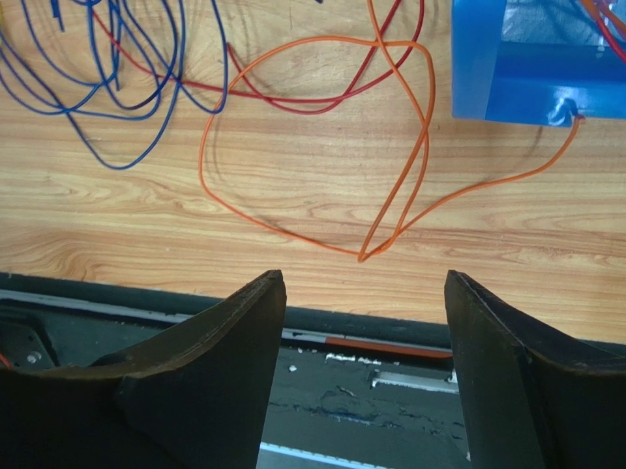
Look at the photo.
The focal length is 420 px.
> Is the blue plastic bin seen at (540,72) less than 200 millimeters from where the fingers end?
Yes.
